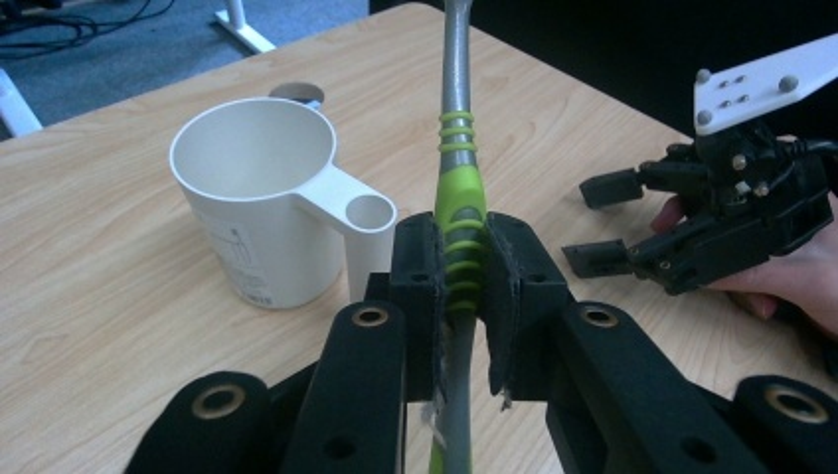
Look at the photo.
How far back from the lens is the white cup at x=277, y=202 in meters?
Its depth is about 0.184 m.
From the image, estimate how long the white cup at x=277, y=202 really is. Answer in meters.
That's around 0.111 m.
